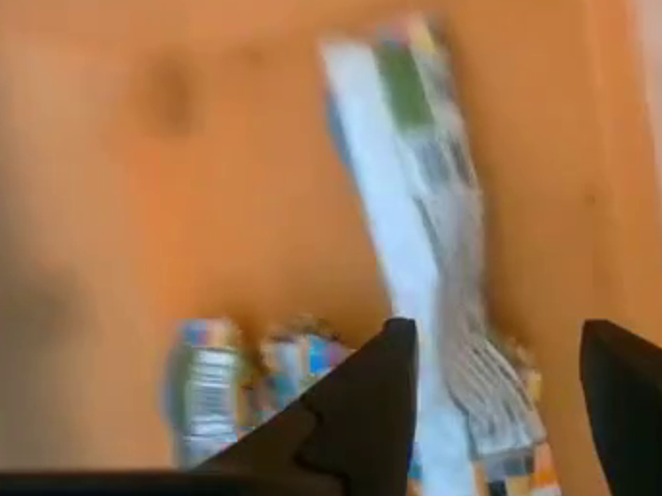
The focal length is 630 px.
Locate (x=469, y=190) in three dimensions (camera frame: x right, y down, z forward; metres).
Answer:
(0.037, -0.015, 0.160)

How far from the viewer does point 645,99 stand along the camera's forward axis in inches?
6.25

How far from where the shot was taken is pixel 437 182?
157 millimetres

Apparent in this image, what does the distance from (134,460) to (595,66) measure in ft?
0.705

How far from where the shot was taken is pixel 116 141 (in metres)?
0.240

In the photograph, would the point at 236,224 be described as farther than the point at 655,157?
Yes

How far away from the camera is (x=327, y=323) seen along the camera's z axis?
209mm

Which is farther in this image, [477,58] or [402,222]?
[477,58]

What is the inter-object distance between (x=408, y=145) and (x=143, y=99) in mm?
115

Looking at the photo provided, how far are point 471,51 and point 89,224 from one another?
6.12 inches

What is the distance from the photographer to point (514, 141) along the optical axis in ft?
0.577

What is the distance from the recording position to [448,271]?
153 millimetres

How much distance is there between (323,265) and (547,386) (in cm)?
8.0

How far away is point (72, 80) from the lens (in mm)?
246

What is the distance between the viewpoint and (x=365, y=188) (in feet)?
0.524

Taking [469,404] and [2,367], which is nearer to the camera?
[469,404]

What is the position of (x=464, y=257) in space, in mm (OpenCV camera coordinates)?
(34, 2, 156)

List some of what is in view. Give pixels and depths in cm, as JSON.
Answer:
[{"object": "bar", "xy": [421, 195], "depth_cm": 15.6}]
